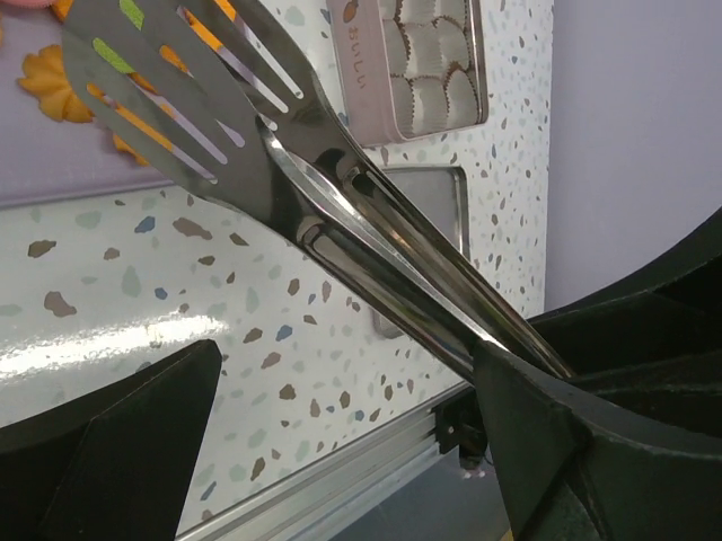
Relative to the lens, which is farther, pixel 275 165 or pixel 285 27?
pixel 285 27

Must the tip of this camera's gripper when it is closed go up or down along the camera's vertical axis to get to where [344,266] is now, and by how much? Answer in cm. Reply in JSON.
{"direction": "up", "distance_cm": 2.7}

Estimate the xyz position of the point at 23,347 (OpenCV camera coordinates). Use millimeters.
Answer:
(-204, 43, 256)

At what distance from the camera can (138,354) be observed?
30.4 cm

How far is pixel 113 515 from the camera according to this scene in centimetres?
8.5

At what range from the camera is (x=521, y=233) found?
73.4 centimetres

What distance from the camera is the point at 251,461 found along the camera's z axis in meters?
0.379

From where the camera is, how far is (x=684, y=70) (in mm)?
670

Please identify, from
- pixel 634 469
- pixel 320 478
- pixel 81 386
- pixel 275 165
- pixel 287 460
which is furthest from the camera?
pixel 320 478

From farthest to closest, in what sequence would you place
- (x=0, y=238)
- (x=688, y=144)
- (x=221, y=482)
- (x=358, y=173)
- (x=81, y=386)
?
(x=688, y=144) > (x=221, y=482) > (x=81, y=386) > (x=0, y=238) > (x=358, y=173)

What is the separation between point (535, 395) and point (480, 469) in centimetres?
63.7

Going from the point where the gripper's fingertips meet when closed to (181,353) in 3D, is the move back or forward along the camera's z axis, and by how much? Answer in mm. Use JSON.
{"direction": "back", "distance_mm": 24}

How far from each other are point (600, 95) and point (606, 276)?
1.039ft

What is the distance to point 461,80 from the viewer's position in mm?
508

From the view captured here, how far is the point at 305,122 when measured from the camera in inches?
5.77

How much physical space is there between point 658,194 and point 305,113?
29.86 inches

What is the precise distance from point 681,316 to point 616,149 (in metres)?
0.680

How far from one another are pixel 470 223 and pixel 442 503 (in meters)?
0.396

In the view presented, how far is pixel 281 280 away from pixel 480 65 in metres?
0.350

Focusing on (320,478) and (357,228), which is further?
(320,478)

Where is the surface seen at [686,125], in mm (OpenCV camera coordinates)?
(495, -231, 676)

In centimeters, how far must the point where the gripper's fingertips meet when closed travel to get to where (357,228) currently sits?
4.1

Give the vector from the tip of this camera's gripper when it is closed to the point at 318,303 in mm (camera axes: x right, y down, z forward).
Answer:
(-39, 4, 273)

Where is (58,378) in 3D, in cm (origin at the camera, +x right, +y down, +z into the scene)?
(-19.3, 6.5, 27.0)

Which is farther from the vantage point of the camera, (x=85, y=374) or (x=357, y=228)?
(x=85, y=374)

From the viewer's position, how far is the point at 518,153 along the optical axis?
70.2 cm

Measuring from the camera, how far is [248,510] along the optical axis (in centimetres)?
37.9
